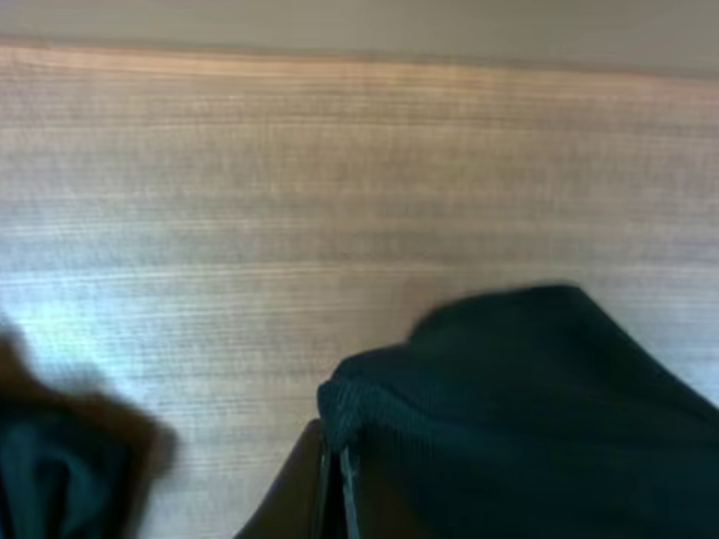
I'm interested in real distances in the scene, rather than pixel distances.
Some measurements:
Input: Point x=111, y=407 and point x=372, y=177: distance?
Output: Just about 14.5 centimeters.
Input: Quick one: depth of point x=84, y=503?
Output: Roughly 15.2 centimeters.
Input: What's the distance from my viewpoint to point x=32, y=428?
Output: Maybe 15.2 centimeters.
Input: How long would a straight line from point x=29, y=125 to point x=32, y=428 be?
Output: About 13.4 centimeters, straight-line.
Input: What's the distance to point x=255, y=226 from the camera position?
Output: Close to 20.9 centimeters.
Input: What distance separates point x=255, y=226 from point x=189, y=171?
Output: It comes to 3.9 centimeters.
